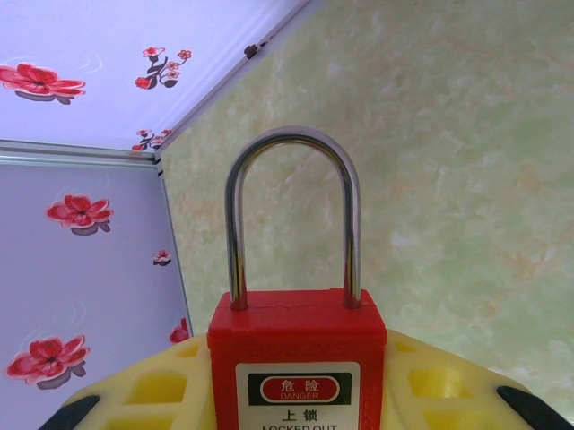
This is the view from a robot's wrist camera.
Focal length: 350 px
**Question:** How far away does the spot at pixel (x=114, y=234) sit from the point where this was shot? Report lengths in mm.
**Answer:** 736 mm or so.

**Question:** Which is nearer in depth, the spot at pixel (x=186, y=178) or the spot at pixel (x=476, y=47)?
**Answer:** The spot at pixel (x=476, y=47) is closest.

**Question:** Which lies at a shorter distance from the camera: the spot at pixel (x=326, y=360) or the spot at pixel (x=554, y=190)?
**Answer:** The spot at pixel (x=326, y=360) is in front.

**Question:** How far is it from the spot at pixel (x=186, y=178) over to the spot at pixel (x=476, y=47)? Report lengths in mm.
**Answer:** 525 mm

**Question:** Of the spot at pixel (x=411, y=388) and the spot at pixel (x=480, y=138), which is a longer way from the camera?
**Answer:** The spot at pixel (x=480, y=138).

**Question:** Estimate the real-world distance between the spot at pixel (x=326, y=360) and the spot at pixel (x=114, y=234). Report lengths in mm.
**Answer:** I get 763 mm.

